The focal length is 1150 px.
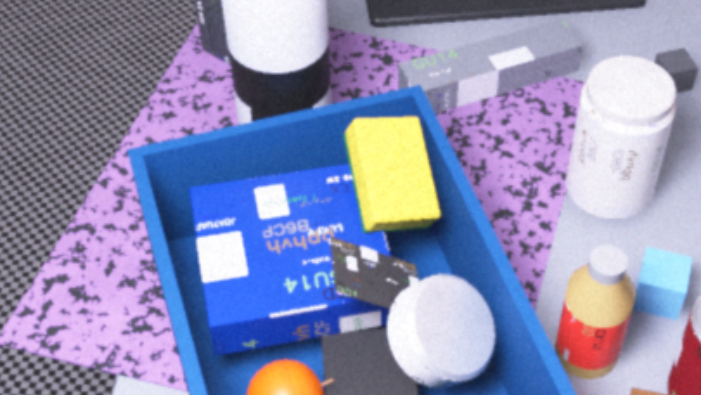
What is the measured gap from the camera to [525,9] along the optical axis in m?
1.272

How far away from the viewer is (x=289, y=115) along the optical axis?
1011 mm

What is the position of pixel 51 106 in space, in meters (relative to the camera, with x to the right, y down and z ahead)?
(-0.605, -0.185, 2.419)

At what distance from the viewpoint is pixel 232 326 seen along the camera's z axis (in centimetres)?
91.4

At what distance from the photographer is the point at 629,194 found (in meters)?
1.049

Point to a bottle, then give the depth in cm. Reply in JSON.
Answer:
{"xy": [274, 9], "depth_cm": 94.3}

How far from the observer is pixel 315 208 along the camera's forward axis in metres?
0.983

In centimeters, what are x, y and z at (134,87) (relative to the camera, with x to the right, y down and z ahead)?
(-44.6, -22.9, 245.2)

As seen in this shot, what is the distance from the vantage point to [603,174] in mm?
1034

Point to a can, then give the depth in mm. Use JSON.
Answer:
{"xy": [442, 331], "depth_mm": 881}

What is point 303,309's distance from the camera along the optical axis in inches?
36.10

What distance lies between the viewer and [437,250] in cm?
105.8
